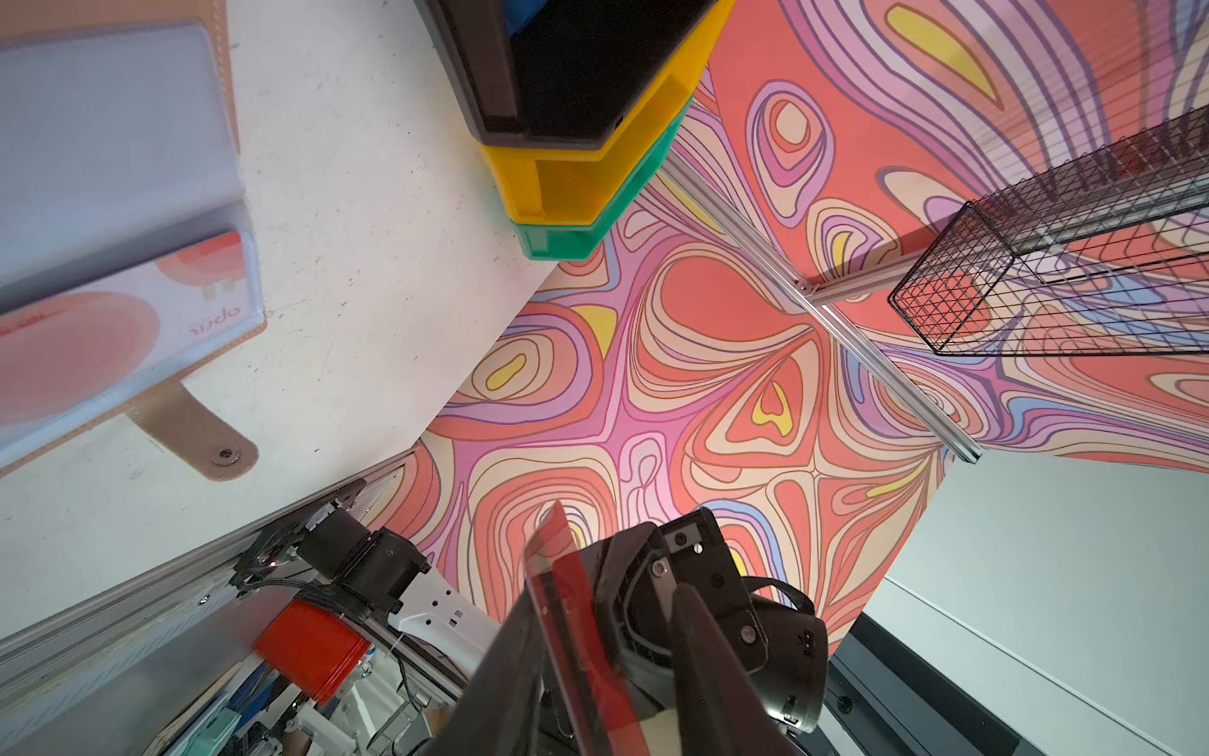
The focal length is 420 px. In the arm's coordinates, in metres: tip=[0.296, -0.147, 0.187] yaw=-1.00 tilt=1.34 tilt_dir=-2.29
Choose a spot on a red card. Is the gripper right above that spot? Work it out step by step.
Red card: pixel (561, 575)
Where the gripper would land: (536, 559)
Gap right in the image ≈ 0.003 m
Gap up in the image ≈ 0.005 m, after correcting for the viewing angle (in raw pixels, the point is below the landing spot)
Image right, in the arm's axes = (cos(yaw), sin(yaw)) = (cos(-1.00), sin(-1.00)) = (0.540, -0.841)
Image up, in the arm's axes = (-sin(yaw), cos(yaw)) = (0.841, 0.540)
Move = gap right × image right + gap up × image up = 0.003 × (0.540, -0.841) + 0.005 × (0.841, 0.540) = (0.006, 0.000) m
Goal = tip + move = (0.296, -0.147) + (0.006, 0.000) = (0.302, -0.147) m
Length of the move = √(0.006² + 0.000²) = 0.006 m
Lined up (within 0.02 m)? 0.006 < 0.02, so yes
